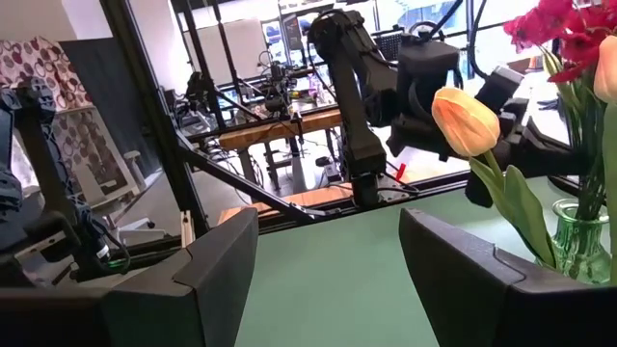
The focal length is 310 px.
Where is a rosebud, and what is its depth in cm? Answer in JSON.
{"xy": [466, 120], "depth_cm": 18.7}
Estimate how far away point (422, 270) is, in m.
0.092
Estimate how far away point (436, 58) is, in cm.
33.1
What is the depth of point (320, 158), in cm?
285.9
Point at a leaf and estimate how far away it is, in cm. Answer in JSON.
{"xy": [530, 225], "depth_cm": 19.7}
